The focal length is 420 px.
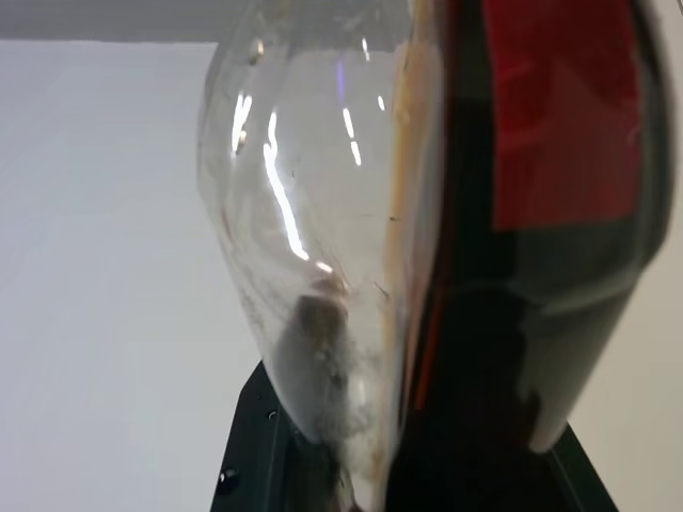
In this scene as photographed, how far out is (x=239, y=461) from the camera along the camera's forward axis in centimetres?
6.1

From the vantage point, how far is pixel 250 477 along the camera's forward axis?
0.059 m

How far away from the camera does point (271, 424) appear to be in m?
0.068

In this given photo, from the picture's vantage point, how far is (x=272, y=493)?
2.27 inches
